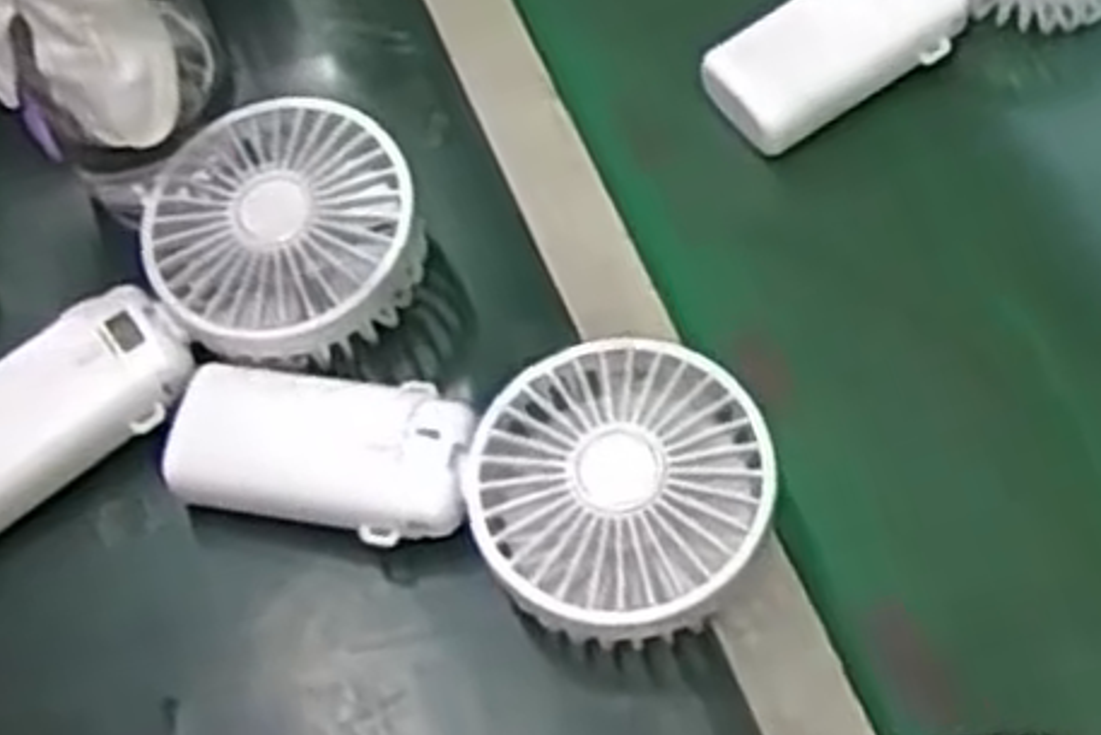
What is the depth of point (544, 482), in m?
0.474
